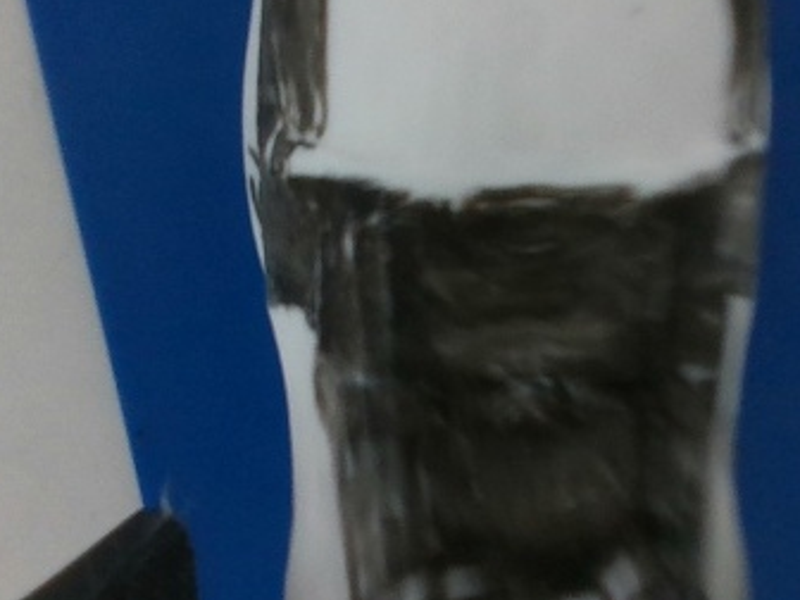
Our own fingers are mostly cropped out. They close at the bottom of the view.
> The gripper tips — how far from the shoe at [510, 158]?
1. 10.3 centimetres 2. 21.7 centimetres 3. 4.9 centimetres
3
